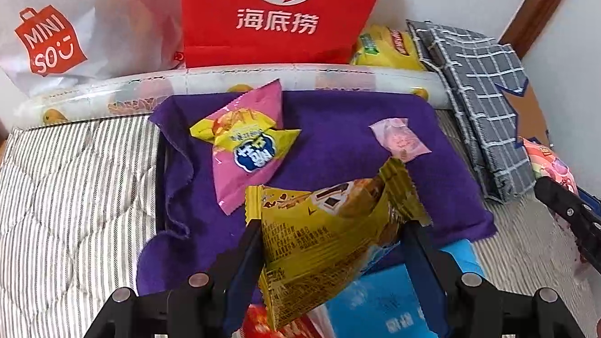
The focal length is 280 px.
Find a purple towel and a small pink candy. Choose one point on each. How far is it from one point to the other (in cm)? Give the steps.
Purple towel: at (339, 130), depth ≈ 33.7 cm
Small pink candy: at (398, 141), depth ≈ 32.8 cm
Offset in the image plane ≈ 7.2 cm
Depth offset = 33.7 − 32.8 = 0.9 cm
Total distance = √(offset in the image plane² + depth offset²) = √(7.2² + 0.9²) = 7.3 cm
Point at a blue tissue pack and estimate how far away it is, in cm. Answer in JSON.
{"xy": [385, 316], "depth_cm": 17.2}
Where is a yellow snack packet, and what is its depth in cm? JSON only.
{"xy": [321, 239], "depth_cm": 9.4}
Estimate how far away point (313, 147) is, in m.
0.311
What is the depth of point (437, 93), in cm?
39.6
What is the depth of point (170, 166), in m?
0.227
